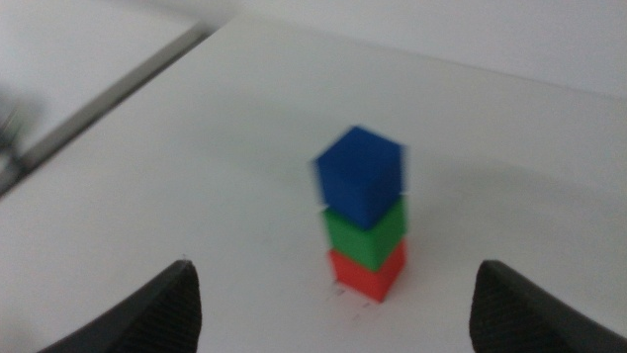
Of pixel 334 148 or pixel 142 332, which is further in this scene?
pixel 334 148

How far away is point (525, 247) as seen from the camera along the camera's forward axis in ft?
1.386

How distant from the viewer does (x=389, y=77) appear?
643 millimetres

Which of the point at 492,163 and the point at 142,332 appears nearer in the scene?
the point at 142,332

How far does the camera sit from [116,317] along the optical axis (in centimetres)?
8.5

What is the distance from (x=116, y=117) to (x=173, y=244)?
0.284 m

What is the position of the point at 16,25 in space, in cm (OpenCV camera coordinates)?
(-64.0, -32.6, 95.5)

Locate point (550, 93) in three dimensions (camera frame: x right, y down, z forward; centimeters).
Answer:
(29.8, -10.5, 57.1)

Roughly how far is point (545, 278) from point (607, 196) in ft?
0.408

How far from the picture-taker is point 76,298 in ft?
1.515

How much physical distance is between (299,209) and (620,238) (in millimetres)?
309

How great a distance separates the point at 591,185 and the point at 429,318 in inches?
8.99

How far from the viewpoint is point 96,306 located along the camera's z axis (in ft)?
1.480

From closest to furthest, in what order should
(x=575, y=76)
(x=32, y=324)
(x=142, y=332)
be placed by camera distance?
(x=142, y=332) < (x=32, y=324) < (x=575, y=76)

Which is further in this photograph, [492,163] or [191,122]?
[191,122]

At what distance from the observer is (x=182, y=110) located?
2.159ft

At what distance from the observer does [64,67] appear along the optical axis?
0.795 m

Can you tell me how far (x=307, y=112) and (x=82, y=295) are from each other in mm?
349

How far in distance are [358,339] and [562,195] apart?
10.11 inches

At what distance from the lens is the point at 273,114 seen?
0.621 meters

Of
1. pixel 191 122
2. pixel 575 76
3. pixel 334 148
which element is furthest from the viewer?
pixel 191 122

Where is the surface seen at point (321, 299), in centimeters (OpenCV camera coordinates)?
(0.8, 11.4, 41.6)

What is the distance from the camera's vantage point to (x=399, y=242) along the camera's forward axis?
376mm
